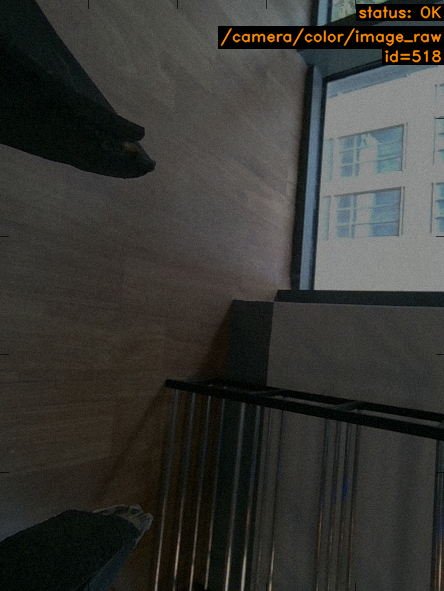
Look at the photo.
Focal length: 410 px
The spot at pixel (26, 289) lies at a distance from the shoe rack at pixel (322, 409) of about 51.1 cm.
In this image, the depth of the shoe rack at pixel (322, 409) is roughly 68.5 cm.
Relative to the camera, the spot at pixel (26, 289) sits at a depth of 60.8 cm.
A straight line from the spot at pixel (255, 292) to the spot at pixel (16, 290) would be 75.0 cm long.
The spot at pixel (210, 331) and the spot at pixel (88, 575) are 93.6 cm apart.
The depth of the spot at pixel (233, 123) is 109.0 cm.
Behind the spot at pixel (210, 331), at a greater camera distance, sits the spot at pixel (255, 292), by 22.1 cm.
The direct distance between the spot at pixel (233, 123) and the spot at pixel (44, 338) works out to 76.3 cm.
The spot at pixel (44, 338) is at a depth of 63.0 cm.
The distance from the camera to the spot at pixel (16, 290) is 59.6 cm.
